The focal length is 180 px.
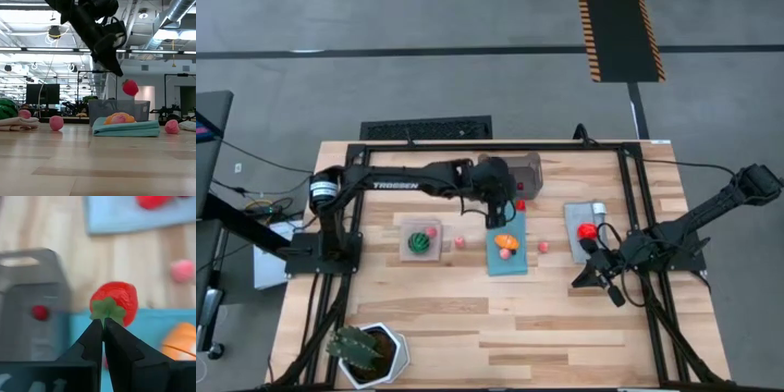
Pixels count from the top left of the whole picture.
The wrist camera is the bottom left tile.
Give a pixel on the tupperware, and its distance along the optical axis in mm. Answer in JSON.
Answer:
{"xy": [27, 299], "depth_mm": 278}

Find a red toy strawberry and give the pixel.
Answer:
[116, 300]

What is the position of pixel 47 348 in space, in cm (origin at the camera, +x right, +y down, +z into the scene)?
(-7.3, 7.9, 24.9)

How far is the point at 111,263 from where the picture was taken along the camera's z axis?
0.282m

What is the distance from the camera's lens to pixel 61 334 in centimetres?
22.2

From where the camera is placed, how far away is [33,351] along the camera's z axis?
0.249m

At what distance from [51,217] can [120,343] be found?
0.323 metres

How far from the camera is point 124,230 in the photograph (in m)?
0.291

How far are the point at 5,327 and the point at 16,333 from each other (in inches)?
0.91

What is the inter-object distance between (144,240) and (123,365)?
0.256m

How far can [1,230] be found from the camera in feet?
1.109

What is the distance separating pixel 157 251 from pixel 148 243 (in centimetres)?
2.0

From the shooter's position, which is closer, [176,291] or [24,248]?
[176,291]

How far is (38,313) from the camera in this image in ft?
0.816

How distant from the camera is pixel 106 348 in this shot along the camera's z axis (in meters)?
0.093

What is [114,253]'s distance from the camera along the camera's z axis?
28.8 centimetres

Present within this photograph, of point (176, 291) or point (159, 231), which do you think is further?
point (159, 231)

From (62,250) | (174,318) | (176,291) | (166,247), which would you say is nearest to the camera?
(174,318)

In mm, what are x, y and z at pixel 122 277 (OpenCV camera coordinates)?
(36, -25, 273)
